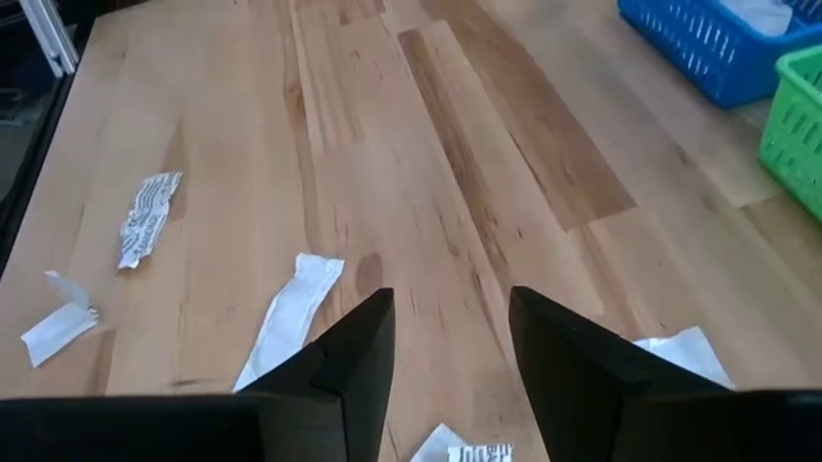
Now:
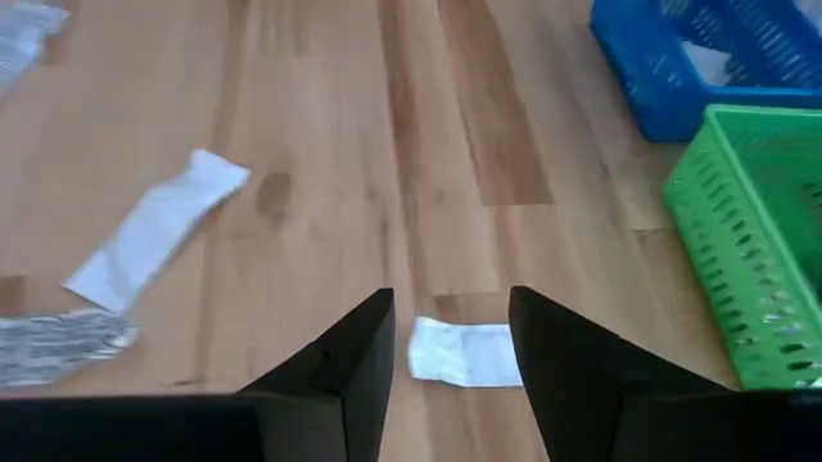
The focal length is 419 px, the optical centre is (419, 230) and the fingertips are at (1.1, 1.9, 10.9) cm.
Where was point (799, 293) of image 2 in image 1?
out of view
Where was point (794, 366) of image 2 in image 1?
out of view
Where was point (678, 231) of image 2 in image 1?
[793, 195]
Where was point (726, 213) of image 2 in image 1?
out of view
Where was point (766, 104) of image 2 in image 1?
out of view
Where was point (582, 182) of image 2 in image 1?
[663, 175]
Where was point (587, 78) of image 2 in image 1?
[635, 68]
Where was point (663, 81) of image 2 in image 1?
[718, 45]
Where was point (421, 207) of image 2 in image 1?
[505, 249]
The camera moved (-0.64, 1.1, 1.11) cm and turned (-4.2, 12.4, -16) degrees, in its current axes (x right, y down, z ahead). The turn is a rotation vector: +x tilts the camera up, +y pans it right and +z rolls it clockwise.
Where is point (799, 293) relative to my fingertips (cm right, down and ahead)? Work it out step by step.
In image 1: out of view, so can't triangulate
Depth by eye ≈ 16.5 cm
Right of the camera ≈ 15.2 cm
Down from the camera ≈ 2.5 cm
Offset = (right, down, depth) - fingertips = (15.2, 2.5, 16.5) - (1.1, 1.9, 10.9) = (14.1, 0.6, 5.6) cm
Would closing now pinch that exact spot? no
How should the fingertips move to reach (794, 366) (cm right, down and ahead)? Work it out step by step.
In image 1: out of view, so can't triangulate
Depth by eye ≈ 17.1 cm
Right of the camera ≈ 15.5 cm
Down from the camera ≈ 5.6 cm
Offset = (right, down, depth) - fingertips = (15.5, 5.6, 17.1) - (1.1, 1.9, 10.9) = (14.4, 3.7, 6.2) cm
Would closing now pinch that exact spot? no
